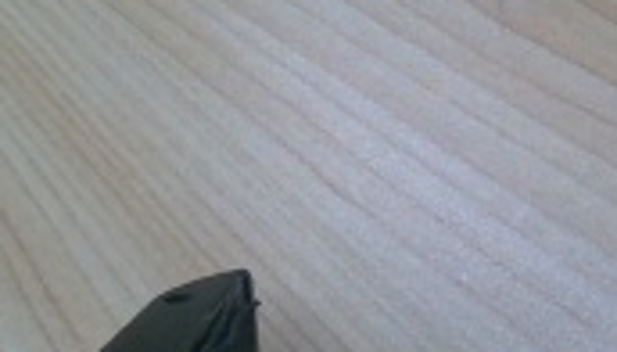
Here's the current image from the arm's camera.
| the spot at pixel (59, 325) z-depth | 13 centimeters |
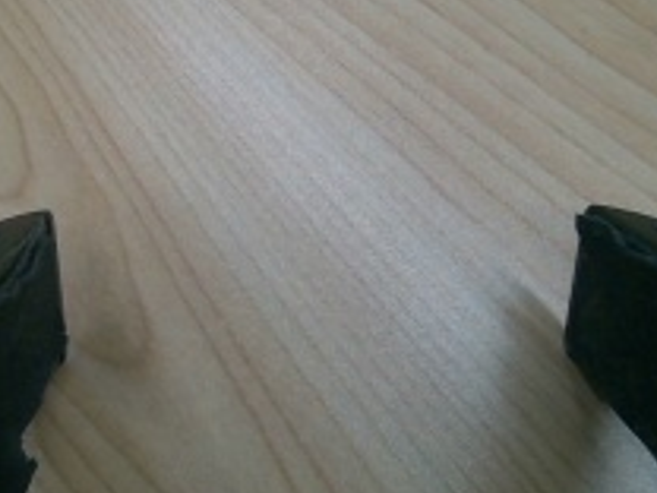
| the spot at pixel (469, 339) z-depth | 11 centimeters |
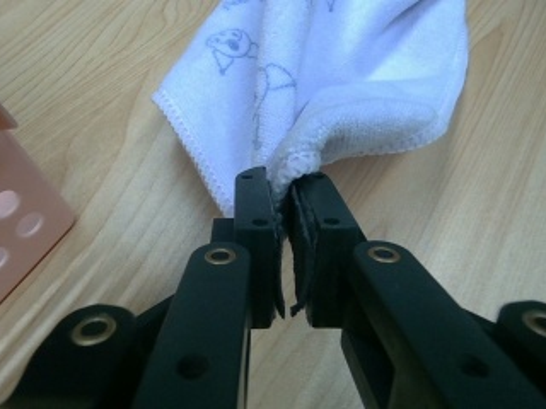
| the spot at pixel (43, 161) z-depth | 16 centimeters |
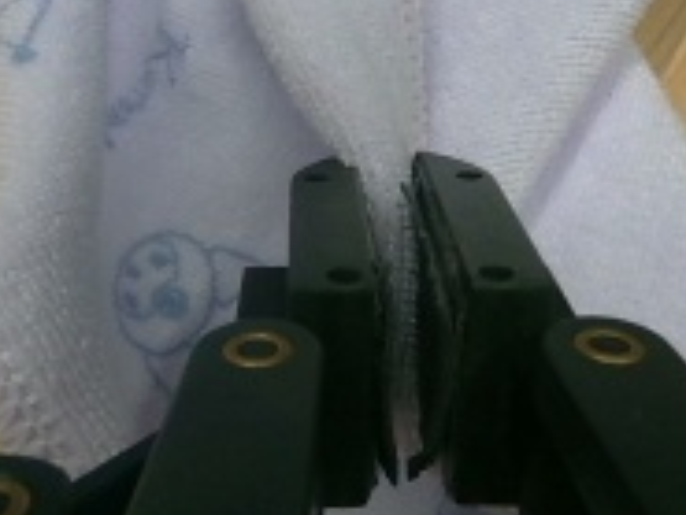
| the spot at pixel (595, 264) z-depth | 12 centimeters |
